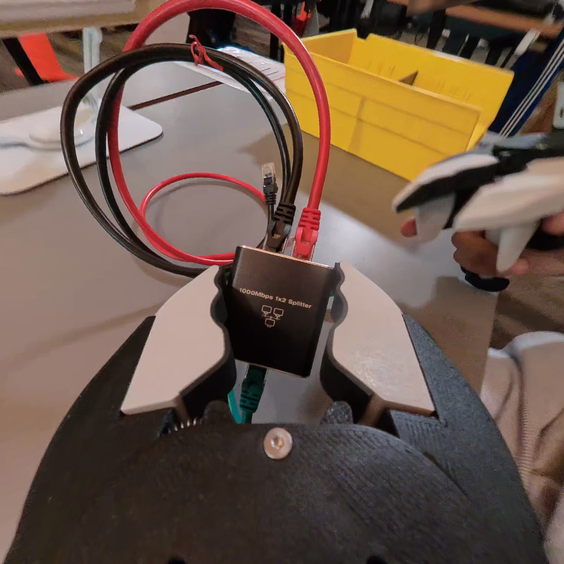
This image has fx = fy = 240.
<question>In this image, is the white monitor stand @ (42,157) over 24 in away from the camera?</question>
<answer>no</answer>
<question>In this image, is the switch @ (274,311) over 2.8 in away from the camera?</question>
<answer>yes</answer>
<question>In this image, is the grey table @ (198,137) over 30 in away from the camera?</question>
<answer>no</answer>
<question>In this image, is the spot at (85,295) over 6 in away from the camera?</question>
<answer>yes</answer>
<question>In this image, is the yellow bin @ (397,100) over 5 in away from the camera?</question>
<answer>yes</answer>
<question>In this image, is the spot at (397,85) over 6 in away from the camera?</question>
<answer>yes</answer>
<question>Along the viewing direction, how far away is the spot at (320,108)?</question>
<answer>5 in</answer>
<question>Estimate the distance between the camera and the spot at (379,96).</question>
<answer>12 in</answer>
